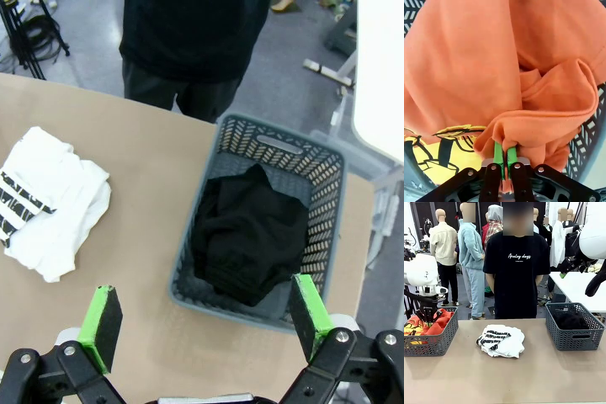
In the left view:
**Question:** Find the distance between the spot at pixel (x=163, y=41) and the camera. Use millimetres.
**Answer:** 618

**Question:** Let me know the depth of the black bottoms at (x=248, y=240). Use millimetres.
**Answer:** 399

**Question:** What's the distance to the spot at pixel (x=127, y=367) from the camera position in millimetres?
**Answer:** 460

